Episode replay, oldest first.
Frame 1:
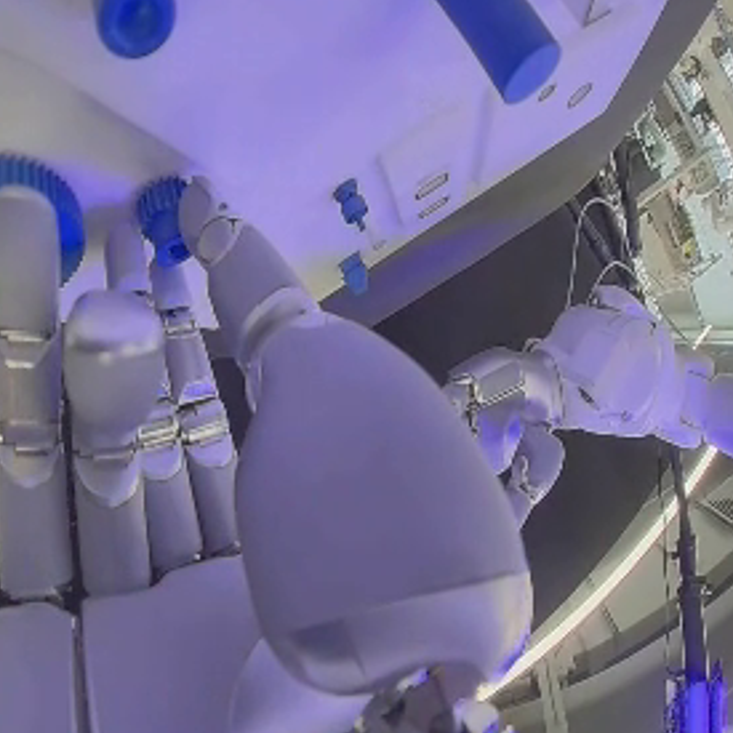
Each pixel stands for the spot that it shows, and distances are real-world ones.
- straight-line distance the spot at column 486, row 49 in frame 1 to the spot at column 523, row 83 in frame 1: 0.011 meters
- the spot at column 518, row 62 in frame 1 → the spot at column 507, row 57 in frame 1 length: 0.003 meters
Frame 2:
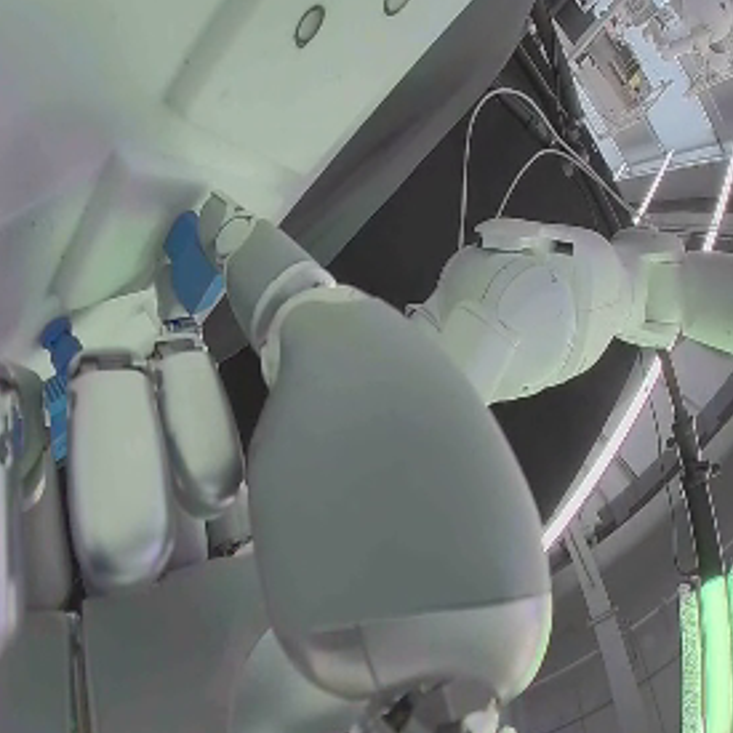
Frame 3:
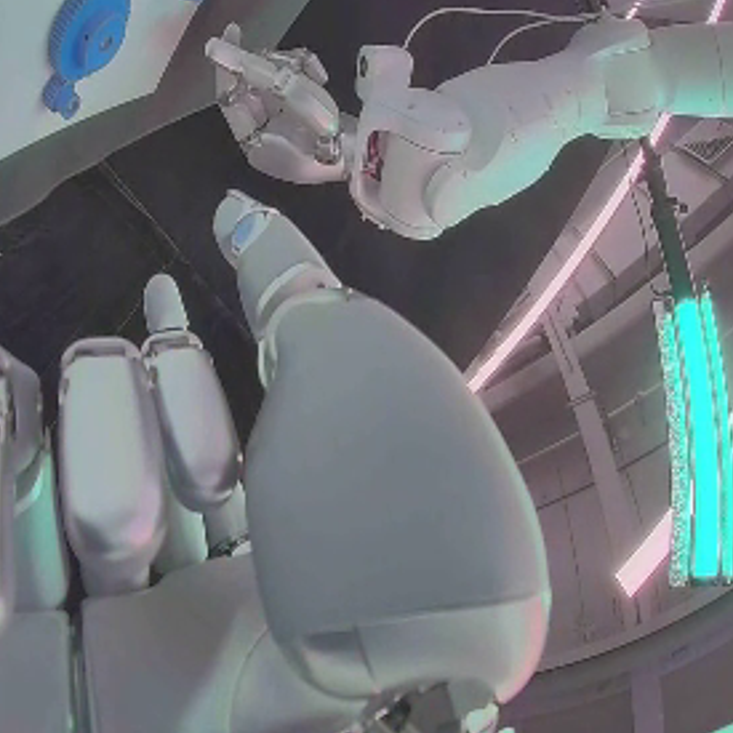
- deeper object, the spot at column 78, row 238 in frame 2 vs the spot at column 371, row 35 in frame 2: the spot at column 371, row 35 in frame 2
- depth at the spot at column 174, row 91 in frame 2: 0.077 meters
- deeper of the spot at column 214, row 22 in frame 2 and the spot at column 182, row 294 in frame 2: the spot at column 182, row 294 in frame 2
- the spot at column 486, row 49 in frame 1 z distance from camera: 0.073 meters
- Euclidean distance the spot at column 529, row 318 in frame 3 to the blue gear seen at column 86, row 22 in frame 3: 2.896 meters
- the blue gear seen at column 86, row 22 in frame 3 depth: 0.122 meters
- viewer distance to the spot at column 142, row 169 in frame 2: 0.083 meters
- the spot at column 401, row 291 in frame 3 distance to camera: 1.229 meters
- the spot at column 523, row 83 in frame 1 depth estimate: 0.076 meters
